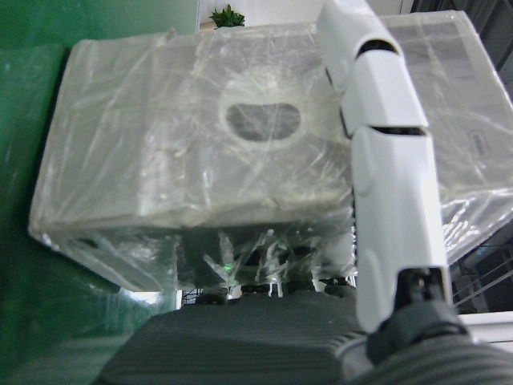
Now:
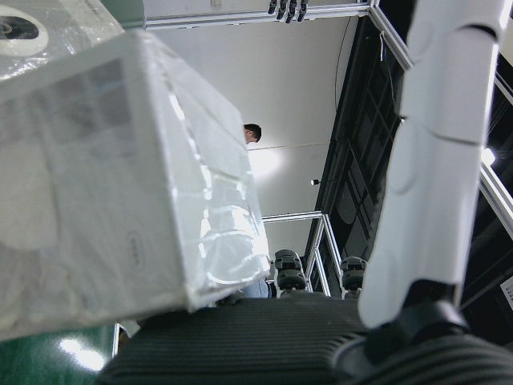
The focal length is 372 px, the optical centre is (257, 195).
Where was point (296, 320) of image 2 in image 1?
moved
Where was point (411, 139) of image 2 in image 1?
moved
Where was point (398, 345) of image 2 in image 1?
on the gripper
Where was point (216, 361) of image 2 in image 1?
moved
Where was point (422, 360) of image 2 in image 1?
on the gripper
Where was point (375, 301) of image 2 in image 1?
moved
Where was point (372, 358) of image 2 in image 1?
on the gripper
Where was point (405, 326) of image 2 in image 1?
on the gripper
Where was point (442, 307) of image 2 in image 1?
on the gripper
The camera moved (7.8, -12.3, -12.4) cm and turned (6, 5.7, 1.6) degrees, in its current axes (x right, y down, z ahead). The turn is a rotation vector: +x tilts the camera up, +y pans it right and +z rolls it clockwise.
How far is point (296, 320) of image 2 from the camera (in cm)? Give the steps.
Match in image 1: it moved, so can't triangulate
Estimated depth: about 13.5 cm
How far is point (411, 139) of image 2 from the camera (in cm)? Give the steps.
Match in image 1: it moved, so can't triangulate
Estimated depth: about 11.6 cm
